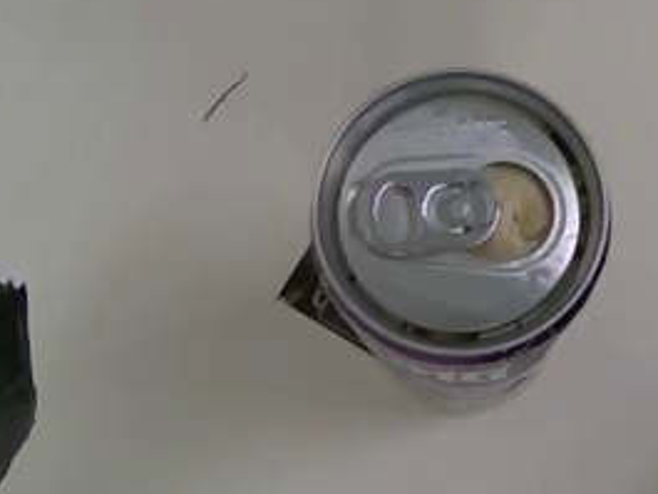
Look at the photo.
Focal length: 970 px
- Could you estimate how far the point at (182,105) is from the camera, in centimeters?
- 35 cm.
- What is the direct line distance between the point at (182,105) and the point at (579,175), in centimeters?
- 21 cm.
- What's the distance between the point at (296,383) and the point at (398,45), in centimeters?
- 12 cm.
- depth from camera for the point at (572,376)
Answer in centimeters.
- 32 cm.
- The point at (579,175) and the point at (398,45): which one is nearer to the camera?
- The point at (579,175).
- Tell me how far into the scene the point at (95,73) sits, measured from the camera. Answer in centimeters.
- 36 cm.
